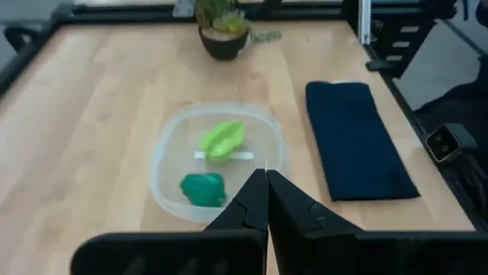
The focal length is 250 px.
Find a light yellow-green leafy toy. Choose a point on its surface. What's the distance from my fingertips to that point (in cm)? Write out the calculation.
Where the fingertips would meet: at (268, 183), depth ~ 11.0 cm
Light yellow-green leafy toy: at (223, 140), depth ~ 33.6 cm
Ahead = object depth - fingertip depth = 33.6 - 11.0 = 22.6 cm
Right of the fingertips ~ -4.1 cm
Down from the fingertips ~ -1.9 cm
Distance = sqrt(ahead**2 + right**2 + down**2) = sqrt(22.6**2 + (-4.1)**2 + (-1.9)**2) = 23.0 cm
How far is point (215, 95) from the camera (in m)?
0.454
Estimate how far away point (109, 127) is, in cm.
40.7
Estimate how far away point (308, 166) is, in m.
0.361
